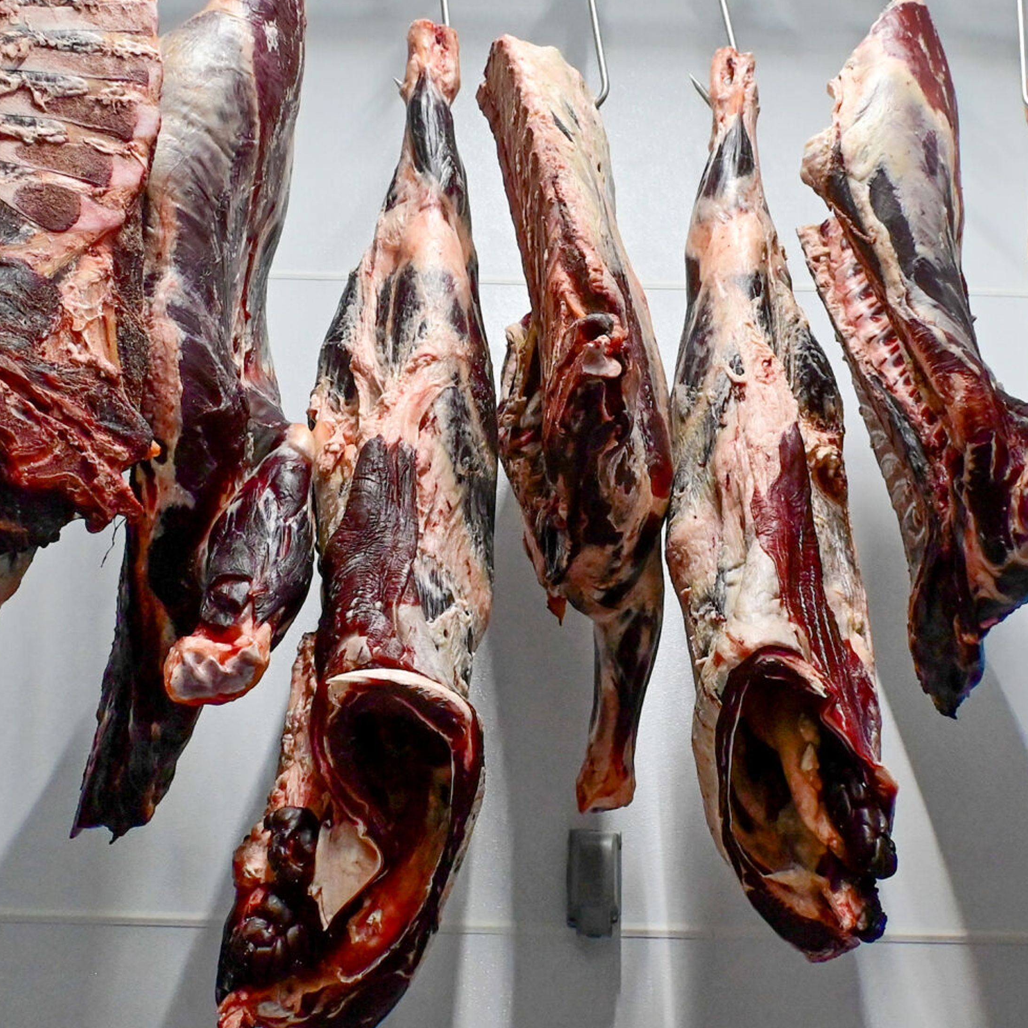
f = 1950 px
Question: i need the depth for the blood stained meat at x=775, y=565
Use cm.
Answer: About 251.6 cm.

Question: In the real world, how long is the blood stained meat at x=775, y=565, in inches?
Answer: Best guess, 46.6 in.

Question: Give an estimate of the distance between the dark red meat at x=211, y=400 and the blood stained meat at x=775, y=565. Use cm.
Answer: Roughly 75.1 cm.

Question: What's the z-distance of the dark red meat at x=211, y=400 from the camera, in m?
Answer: 2.385 m or so.

